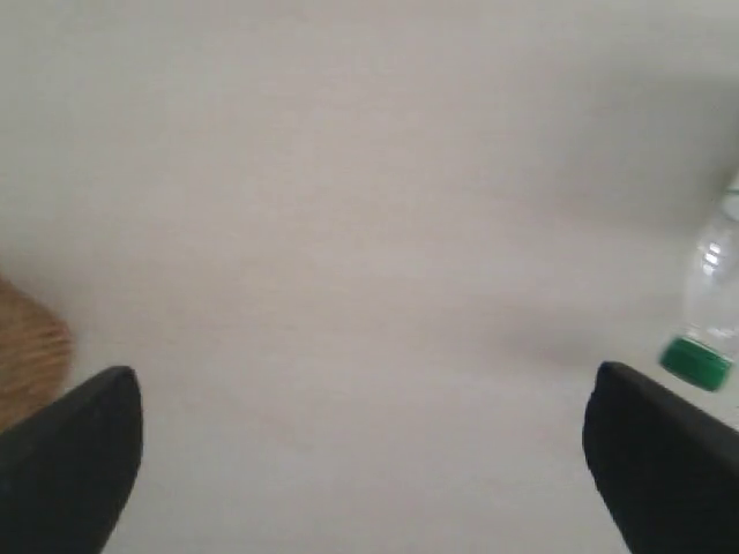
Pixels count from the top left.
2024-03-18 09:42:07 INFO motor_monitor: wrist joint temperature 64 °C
- Report the depth value at the bottle seen at (707,317). No need to be exact.
- 333 millimeters
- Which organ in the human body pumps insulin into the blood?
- The pancreas
- How far away from the viewer does the spot at (74,122) sit? No need to be exact.
- 407 millimeters
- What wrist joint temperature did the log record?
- 64 °C
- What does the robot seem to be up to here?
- It may be getting ready to pick something up, though nothing is between its fingers yet.
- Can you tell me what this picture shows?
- A blurry, pale surface is seen between two dark gripper fingers, with a clear, green-capped bottle partly in view at the right and a brown object at the left edge.
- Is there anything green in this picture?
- Yes, there is.
- Range to the spot at (256,127)? No need to be exact.
- 388 millimeters
- I'd like the distance from the camera to the spot at (590,91). No need to be exact.
- 356 millimeters
